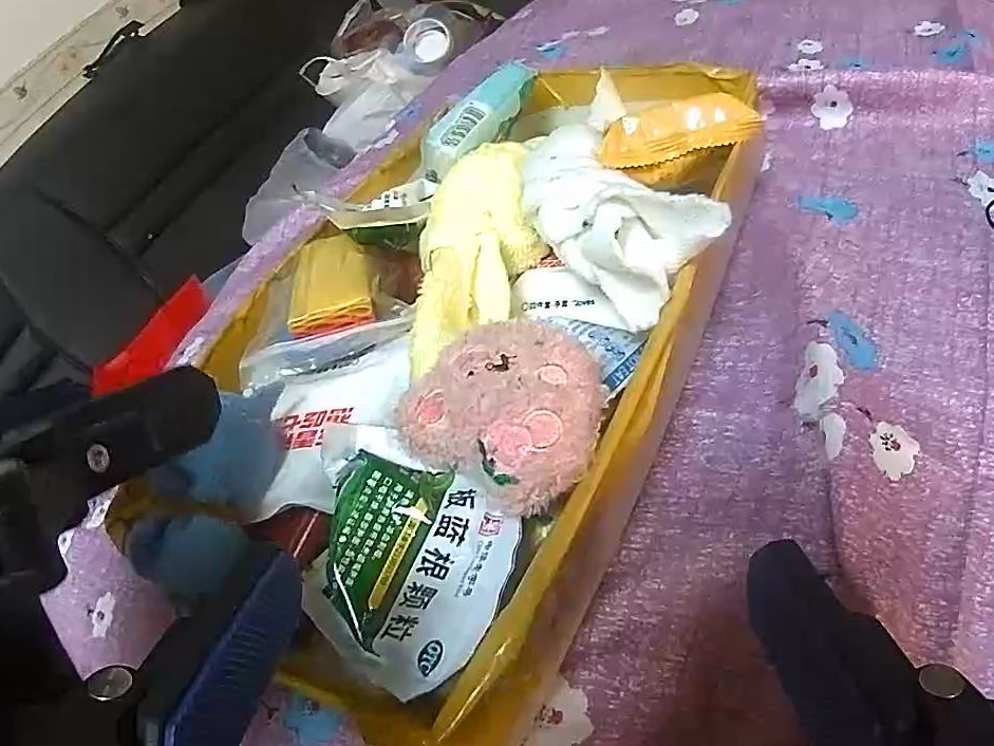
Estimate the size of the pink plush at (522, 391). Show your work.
Real span ≈ 4.4 cm
Edges: (465, 475), (564, 332)
Span in pixels = sqrt((564 - 465)^2 + (475 - 332)^2) = 174 px
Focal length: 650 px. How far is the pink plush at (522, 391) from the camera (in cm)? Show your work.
Depth = focal length * real span / span in pixels = 650 * 4.4 / 174 = 16.4 cm
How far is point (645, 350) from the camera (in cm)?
16.9
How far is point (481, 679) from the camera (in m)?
0.127
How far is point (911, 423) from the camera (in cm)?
17.2
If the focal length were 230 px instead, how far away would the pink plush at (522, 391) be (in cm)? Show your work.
Depth = focal length * real span / span in pixels = 230 * 4.4 / 174 = 5.8 cm
